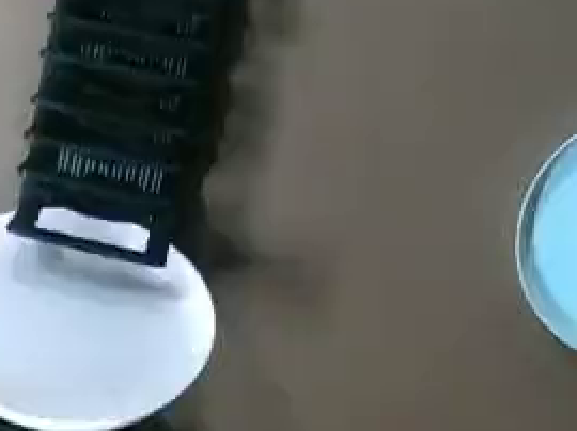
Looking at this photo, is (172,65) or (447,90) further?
(447,90)

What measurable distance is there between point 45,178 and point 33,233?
0.131ft

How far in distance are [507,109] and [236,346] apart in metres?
0.255

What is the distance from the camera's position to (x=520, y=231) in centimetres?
61.5

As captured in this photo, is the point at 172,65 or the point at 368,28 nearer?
the point at 172,65

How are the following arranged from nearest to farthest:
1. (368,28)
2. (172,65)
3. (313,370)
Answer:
1. (172,65)
2. (368,28)
3. (313,370)

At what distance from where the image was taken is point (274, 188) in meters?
0.599

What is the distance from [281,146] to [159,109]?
96mm

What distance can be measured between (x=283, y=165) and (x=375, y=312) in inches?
5.05

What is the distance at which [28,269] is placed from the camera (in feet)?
1.766

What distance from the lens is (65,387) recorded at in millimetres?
472

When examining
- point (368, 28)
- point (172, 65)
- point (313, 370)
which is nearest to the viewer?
point (172, 65)

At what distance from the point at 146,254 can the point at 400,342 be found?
20.7cm

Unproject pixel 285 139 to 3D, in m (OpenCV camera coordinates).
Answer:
(-0.004, -0.054, 0.592)

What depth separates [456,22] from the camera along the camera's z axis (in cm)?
58.8

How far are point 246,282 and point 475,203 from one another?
17.1cm

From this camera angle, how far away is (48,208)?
1.795 ft

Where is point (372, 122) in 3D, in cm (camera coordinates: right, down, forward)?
(5.7, -6.6, 59.6)

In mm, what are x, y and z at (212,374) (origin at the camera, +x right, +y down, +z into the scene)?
(-58, 119, 623)

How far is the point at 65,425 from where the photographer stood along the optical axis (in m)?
0.442

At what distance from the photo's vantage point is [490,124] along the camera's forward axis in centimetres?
60.5

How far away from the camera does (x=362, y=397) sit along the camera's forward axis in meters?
0.638
